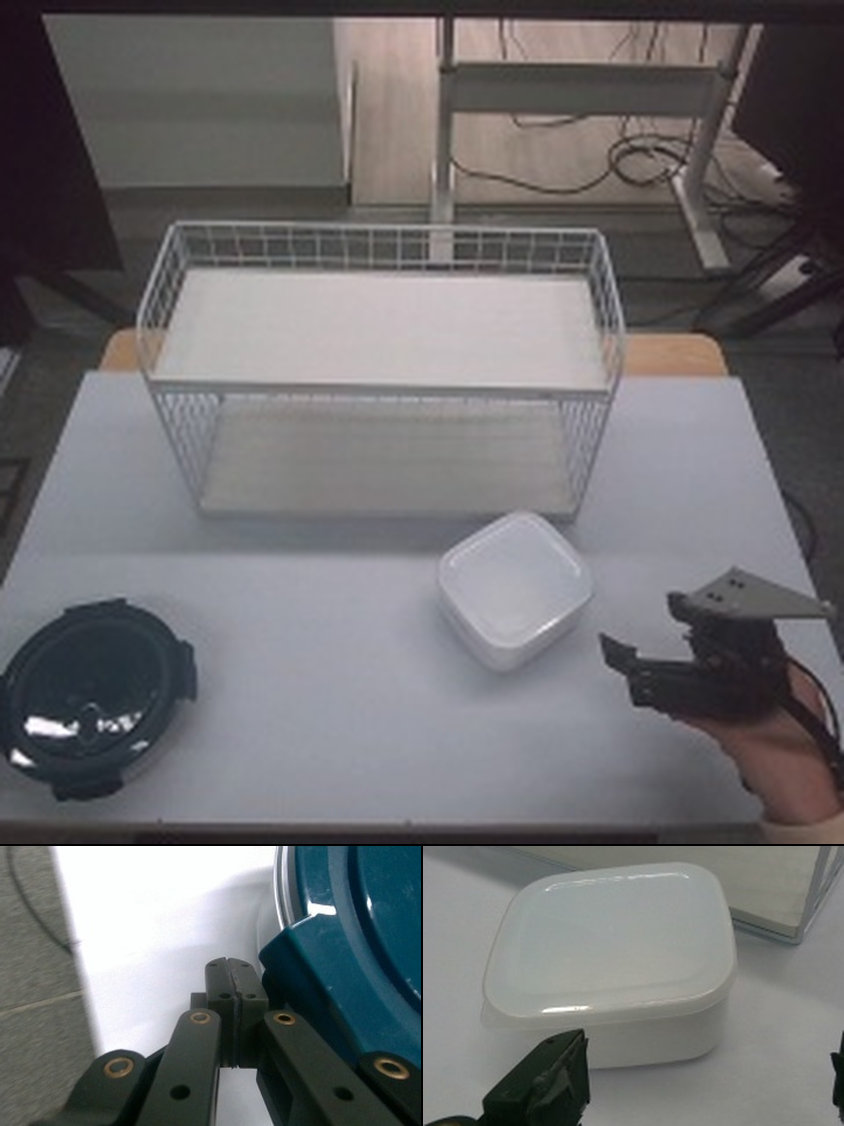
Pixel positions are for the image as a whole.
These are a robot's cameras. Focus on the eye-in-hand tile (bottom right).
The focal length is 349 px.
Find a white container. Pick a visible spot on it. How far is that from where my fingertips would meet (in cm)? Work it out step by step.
Where the fingertips would meet: pixel (709, 1051), depth ≈ 11.2 cm
White container: pixel (610, 960), depth ≈ 17.2 cm
Ahead = object depth − fingertip depth = 17.2 − 11.2 = 6.0 cm
Right of the fingertips ≈ -4.4 cm
Down from the fingertips ≈ -4.2 cm
Distance = √(ahead² + right² + down²) = √(6.0² + (-4.4)² + (-4.2)²) = 8.5 cm
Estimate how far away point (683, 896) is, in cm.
19.5
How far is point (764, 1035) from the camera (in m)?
0.216
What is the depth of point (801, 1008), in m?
0.226
